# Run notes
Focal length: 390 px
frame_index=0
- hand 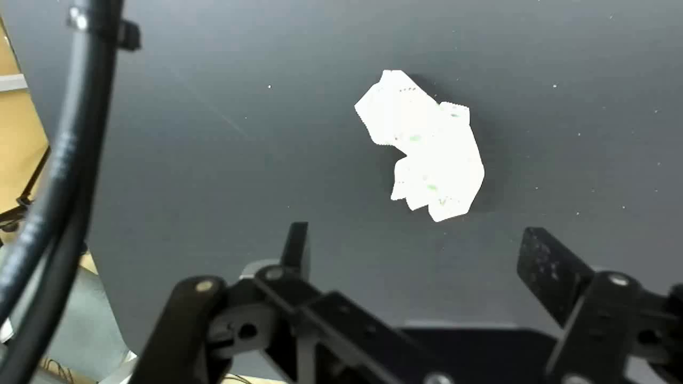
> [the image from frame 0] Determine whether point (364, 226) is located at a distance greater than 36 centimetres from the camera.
Yes.
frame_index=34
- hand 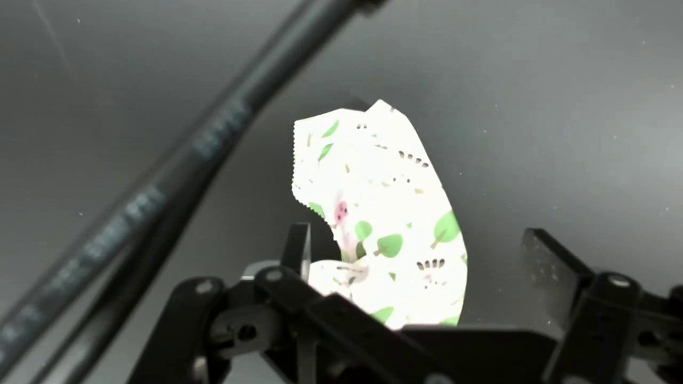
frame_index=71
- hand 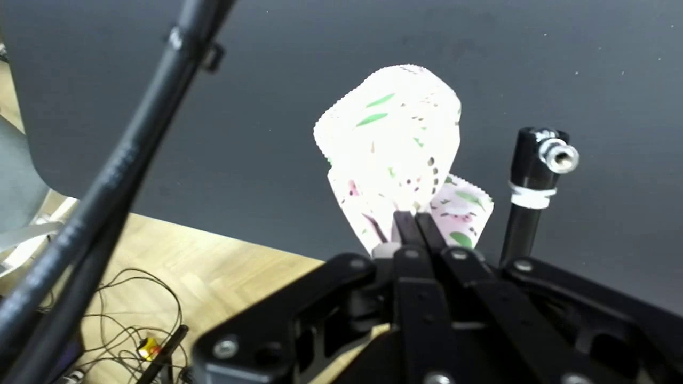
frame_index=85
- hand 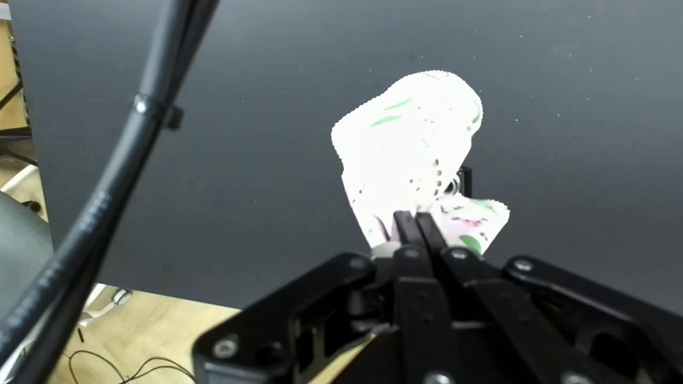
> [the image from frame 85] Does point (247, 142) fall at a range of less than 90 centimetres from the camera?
Yes.
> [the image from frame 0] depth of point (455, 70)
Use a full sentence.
Seen from the camera, point (455, 70) lies at a depth of 42.8 centimetres.
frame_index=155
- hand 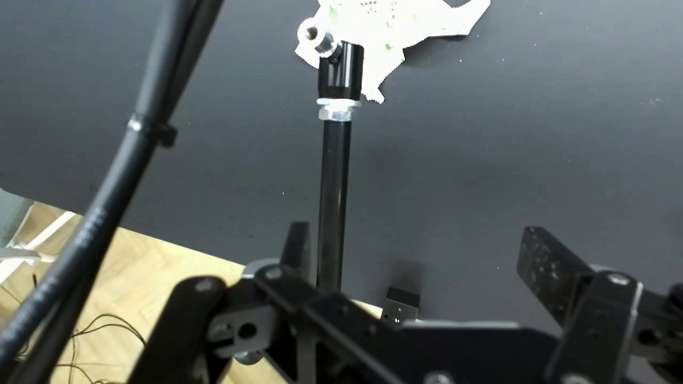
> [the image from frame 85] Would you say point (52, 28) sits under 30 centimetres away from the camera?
No.
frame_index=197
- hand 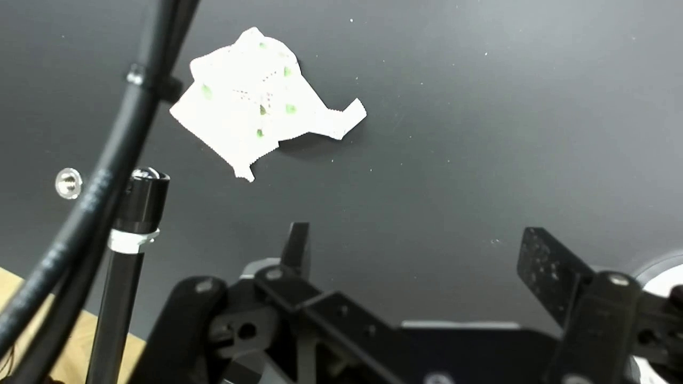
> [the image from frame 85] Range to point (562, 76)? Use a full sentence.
The camera sees point (562, 76) at a depth of 45.3 centimetres.
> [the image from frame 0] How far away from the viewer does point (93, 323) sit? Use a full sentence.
The depth of point (93, 323) is 120.2 centimetres.
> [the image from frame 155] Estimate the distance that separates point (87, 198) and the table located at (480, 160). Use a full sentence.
The distance of point (87, 198) from the table located at (480, 160) is about 60.7 centimetres.
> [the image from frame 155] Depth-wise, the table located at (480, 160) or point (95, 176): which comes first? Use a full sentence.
Looking at the table located at (480, 160) and point (95, 176), what sits nearer the lens is the table located at (480, 160).
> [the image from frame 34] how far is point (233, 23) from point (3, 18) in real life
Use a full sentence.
Point (3, 18) and point (233, 23) are 14.5 centimetres apart.
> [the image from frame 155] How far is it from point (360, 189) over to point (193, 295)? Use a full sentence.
In the real scene, point (360, 189) and point (193, 295) are separated by 42.2 centimetres, point to point.
